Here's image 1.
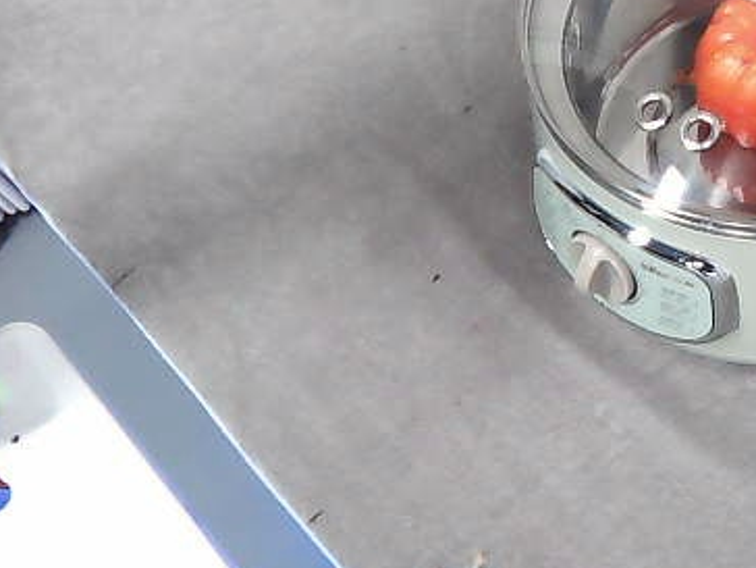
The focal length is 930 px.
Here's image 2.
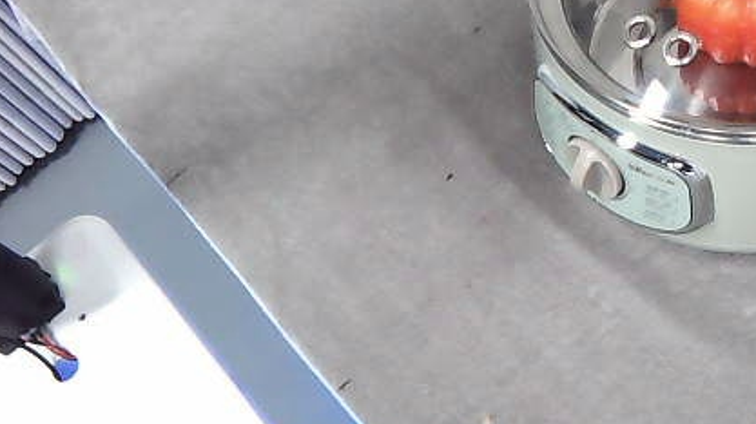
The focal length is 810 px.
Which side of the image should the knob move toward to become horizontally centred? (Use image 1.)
Left
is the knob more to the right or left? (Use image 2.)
Right
